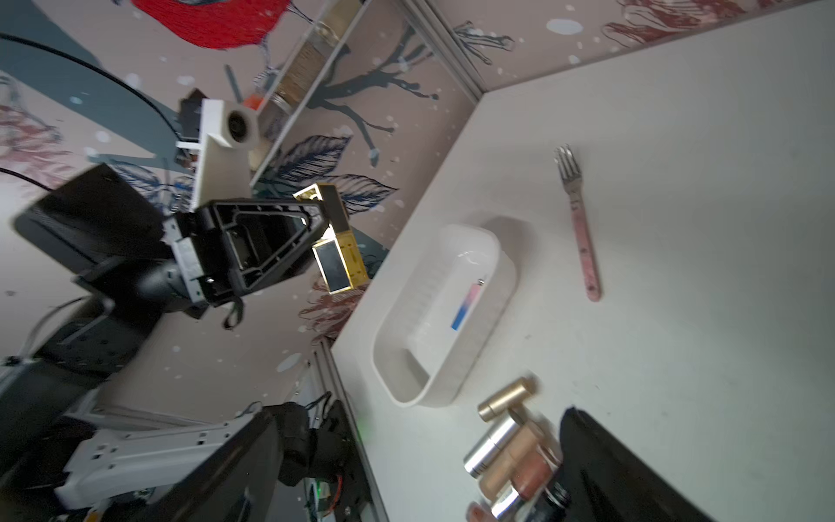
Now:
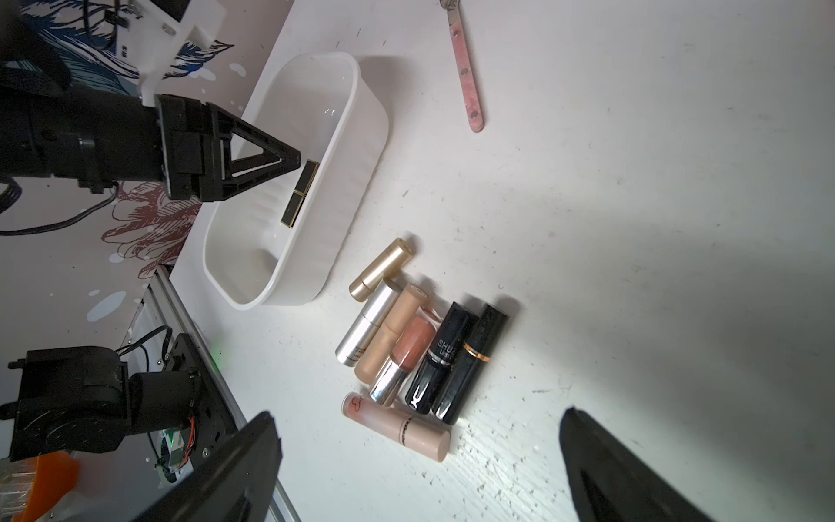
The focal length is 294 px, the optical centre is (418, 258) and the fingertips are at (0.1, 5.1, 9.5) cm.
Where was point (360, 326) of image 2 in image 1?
[486, 444]
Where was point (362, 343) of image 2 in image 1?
[486, 460]
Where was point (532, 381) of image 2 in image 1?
out of view
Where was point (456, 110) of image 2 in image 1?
[575, 278]
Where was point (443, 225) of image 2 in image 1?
[561, 375]
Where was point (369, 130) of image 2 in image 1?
[501, 283]
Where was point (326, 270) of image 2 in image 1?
[458, 384]
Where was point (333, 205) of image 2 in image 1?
[470, 338]
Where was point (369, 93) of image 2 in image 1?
[504, 257]
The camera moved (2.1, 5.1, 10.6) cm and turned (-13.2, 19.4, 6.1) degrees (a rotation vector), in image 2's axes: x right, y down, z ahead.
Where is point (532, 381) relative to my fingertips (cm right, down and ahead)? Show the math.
Match in image 1: out of view, so can't triangulate
Estimated depth ≈ 18.7 cm
Right of the camera ≈ 7.2 cm
Down from the camera ≈ 7.3 cm
Offset = (right, down, depth) - fingertips = (7.2, 7.3, 18.7) - (0.1, 5.1, 9.5) = (7.1, 2.2, 9.2) cm
Between the fingers? no
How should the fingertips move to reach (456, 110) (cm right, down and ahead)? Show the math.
Match in image 1: (575, 278)
Lens distortion: small, but non-square pixels can throw off triangulation
Estimated depth ≈ 27.1 cm
Right of the camera ≈ 3.5 cm
Down from the camera ≈ -12.7 cm
Offset = (right, down, depth) - fingertips = (3.5, -12.7, 27.1) - (0.1, 5.1, 9.5) = (3.4, -17.8, 17.6) cm
Between the fingers? no
